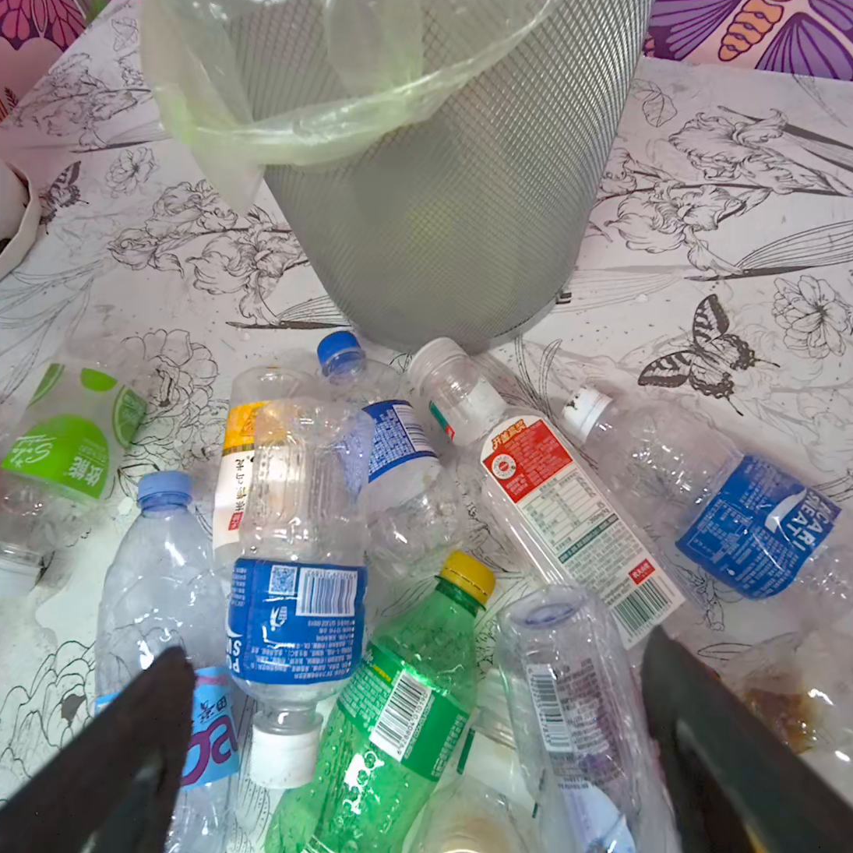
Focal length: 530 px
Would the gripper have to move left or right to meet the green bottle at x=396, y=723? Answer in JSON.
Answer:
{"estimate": "left"}
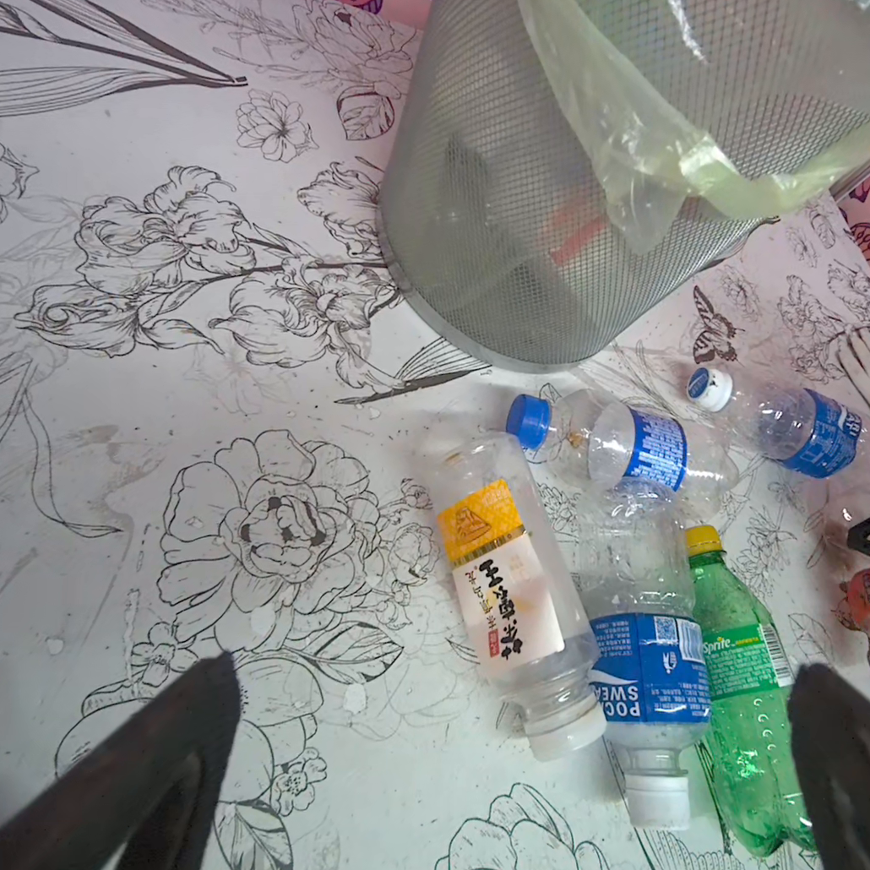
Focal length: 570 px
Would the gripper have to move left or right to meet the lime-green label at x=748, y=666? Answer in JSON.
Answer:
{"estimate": "right"}
